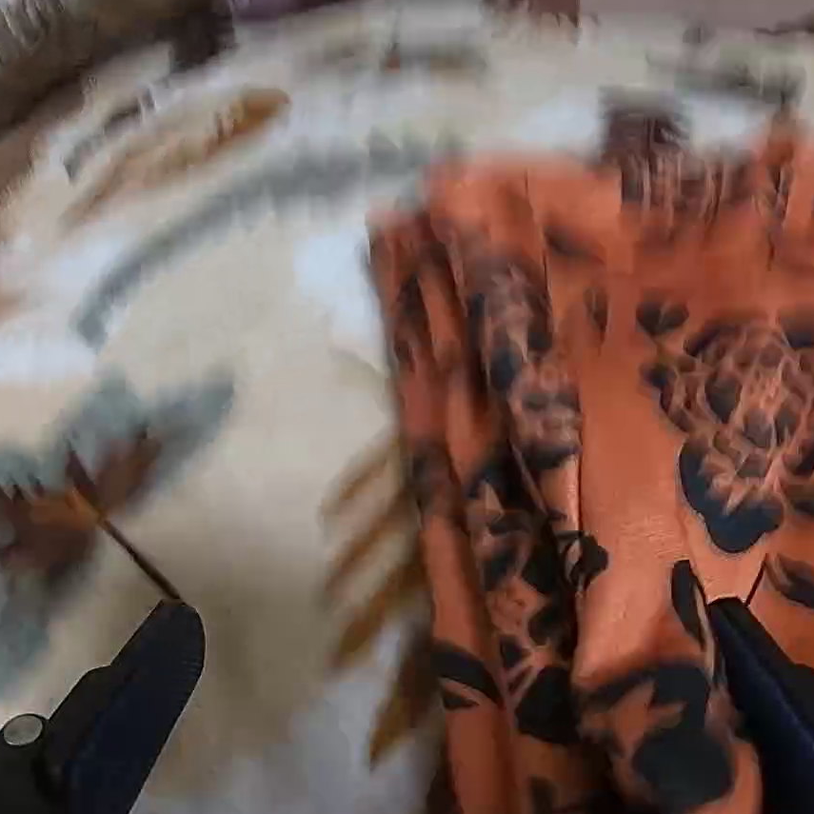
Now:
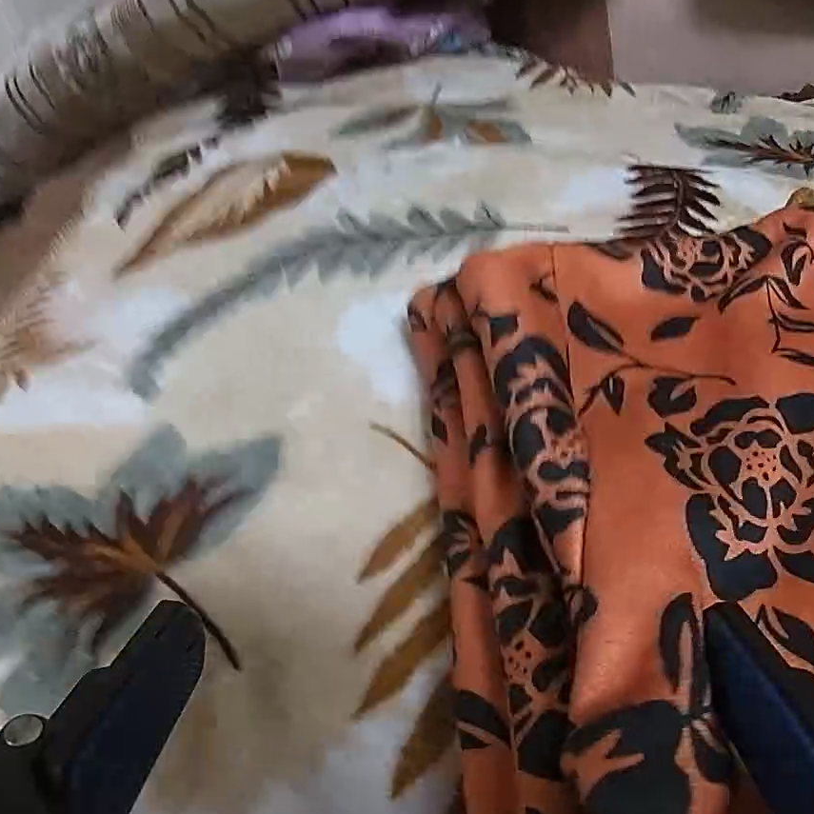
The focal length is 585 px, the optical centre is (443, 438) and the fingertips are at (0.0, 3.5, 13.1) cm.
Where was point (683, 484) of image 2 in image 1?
[679, 424]
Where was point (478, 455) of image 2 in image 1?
[448, 379]
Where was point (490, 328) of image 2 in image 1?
[458, 240]
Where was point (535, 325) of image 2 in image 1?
[507, 234]
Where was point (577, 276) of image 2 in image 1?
[551, 183]
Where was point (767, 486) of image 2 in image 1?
[770, 411]
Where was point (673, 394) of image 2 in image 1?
[663, 308]
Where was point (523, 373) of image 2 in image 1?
[496, 283]
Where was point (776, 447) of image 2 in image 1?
[778, 365]
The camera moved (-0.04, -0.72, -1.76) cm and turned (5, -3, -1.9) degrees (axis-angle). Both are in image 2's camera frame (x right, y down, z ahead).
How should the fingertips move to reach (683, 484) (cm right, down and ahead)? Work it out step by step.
In image 1: (679, 424)
Lens distortion: small
Corrected for the turn = (679, 424) rotated by (-5, 3, 1.9) degrees = (716, 484)
Disparity in x = 716 − 683 = 33 px
Pixels from centre = 716 − 443 = 273 px
Depth = (focal length × move right − pixels from centre × move ahead) ÷ disparity = (585 × (-0.04) − 273 × (-1.76)) ÷ 33 = (-23.4 − (-480.48)) ÷ 33 = 457.08 ÷ 33 = 13.9 cm
Right of the camera ≈ 6.0 cm
Down from the camera ≈ 1.2 cm
Offset = (right, down, depth) − fingertips = (6.0, 1.2, 13.9) − (0.0, 3.5, 13.1) = (6.0, -2.3, 0.8) cm
Between the fingers? no
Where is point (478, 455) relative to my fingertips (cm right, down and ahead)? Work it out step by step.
In image 1: (448, 379)
Lens distortion: small
Corrected for the turn = (448, 379) rotated by (-5, 3, 1.9) degrees = (480, 431)
Disparity in y = 431 − 455 = -24 px
Pixels from centre = 431 − 438 = -7 px
Depth = (focal length × move down − pixels from centre × move ahead) ÷ disparity = (585 × (-0.72) − (-7) × (-1.76)) ÷ (-24) = (-421.2 − 12.32) ÷ (-24) = -433.52 ÷ (-24) = 18.1 cm
Right of the camera = (x − centre x) × depth ÷ focal length = (478 − 443) × 18.1 ÷ 585 = 1.1 cm
Down from the camera = (y − centre y) × depth ÷ focal length = (455 − 438) × 18.1 ÷ 585 = 0.5 cm
Offset = (right, down, depth) − fingertips = (1.1, 0.5, 18.1) − (0.0, 3.5, 13.1) = (1.1, -3.0, 5.0) cm
Between the fingers? no
